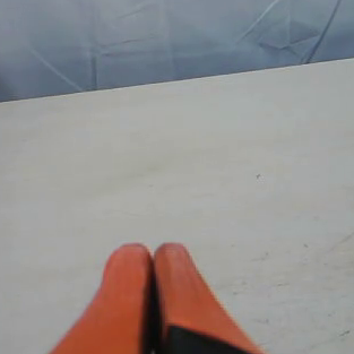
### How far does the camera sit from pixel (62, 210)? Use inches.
about 19 inches

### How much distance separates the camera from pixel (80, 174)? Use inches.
about 20 inches

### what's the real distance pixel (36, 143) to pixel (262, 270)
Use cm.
about 30 centimeters

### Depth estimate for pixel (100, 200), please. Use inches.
about 19 inches

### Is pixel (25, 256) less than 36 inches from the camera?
yes

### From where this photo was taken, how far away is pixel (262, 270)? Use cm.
about 39 centimeters

